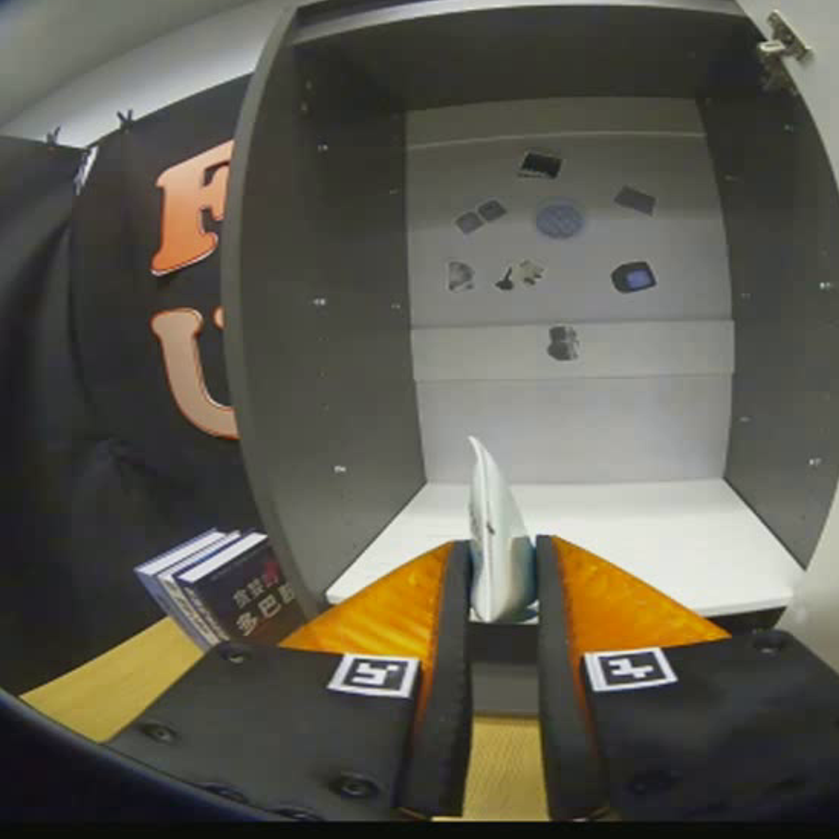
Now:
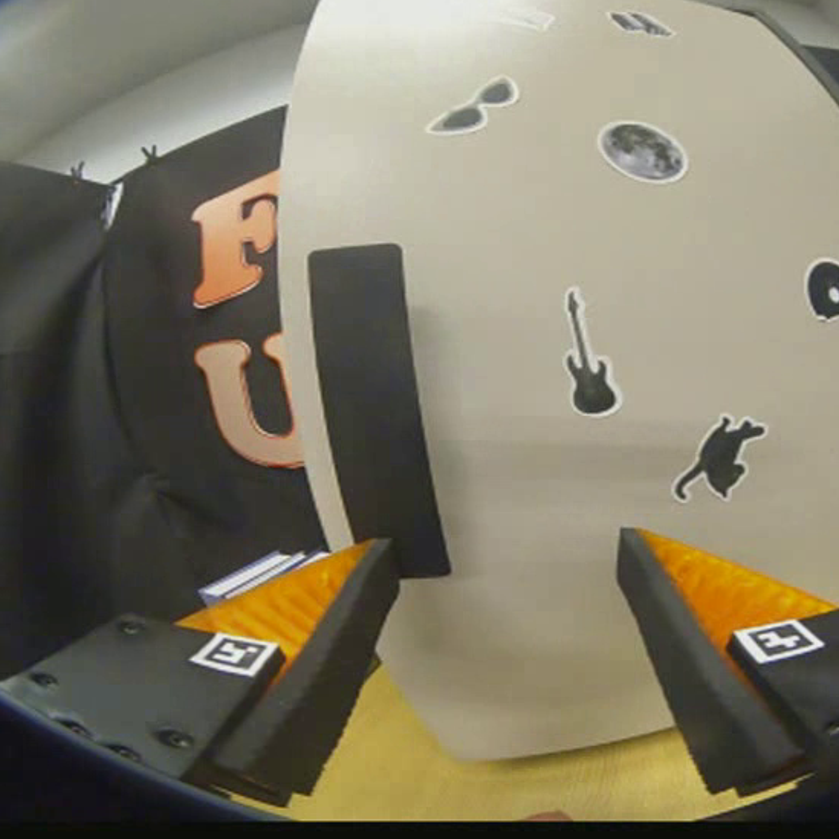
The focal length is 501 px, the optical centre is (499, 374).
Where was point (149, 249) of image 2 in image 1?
[115, 214]
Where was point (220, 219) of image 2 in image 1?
[183, 185]
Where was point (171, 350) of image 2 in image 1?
[131, 316]
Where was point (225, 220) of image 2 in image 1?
[187, 186]
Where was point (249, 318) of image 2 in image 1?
[203, 287]
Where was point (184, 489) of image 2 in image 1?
[141, 463]
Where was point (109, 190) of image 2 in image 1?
[83, 154]
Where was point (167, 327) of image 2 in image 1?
[127, 293]
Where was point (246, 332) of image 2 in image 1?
[199, 300]
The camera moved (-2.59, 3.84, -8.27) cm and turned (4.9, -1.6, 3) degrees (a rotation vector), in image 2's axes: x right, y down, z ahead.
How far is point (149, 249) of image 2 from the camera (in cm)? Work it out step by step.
Match in image 1: (115, 214)
Lens distortion: too large to triangulate
Depth ~ 104.3 cm
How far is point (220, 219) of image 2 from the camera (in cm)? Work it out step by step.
Match in image 1: (183, 185)
Lens distortion: too large to triangulate
Depth ~ 99.3 cm
